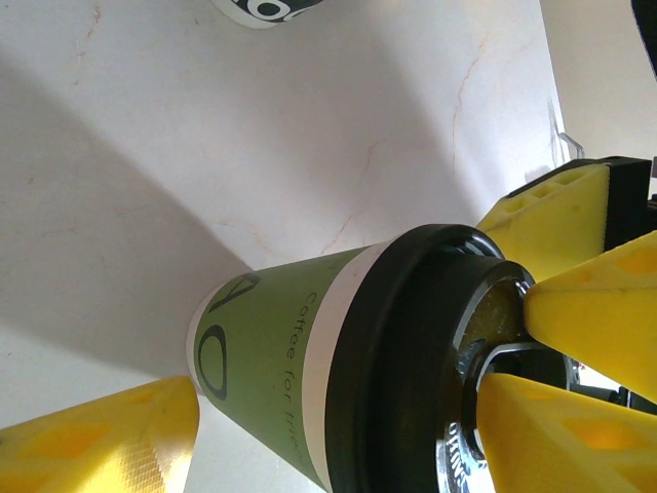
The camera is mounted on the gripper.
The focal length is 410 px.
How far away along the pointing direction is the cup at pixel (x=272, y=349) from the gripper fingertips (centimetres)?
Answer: 1.9
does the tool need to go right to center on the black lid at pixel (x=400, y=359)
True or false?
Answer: True.
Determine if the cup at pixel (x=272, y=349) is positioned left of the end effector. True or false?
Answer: True.
